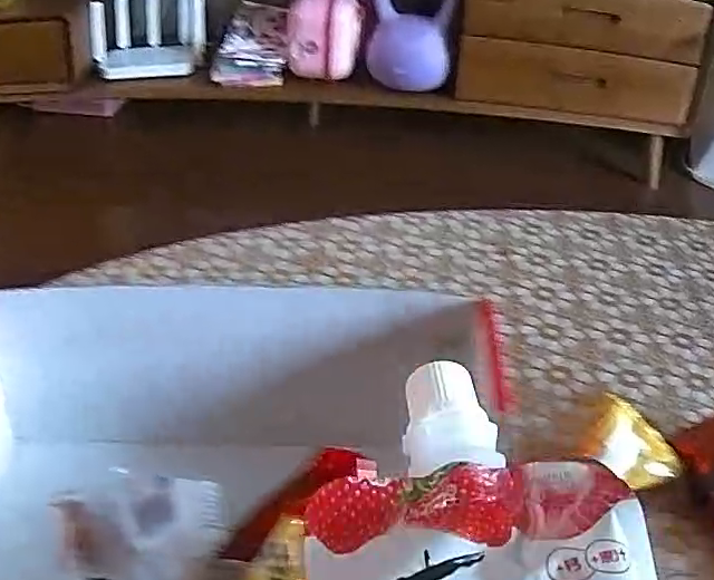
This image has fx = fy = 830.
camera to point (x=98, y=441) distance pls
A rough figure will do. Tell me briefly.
Approximately 47 cm.
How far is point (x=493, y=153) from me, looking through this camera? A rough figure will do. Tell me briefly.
Looks like 187 cm.
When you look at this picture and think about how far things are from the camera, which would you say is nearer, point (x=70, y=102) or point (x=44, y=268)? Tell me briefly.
Pretty sure it's point (x=44, y=268).
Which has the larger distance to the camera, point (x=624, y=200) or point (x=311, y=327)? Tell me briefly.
I think point (x=624, y=200).
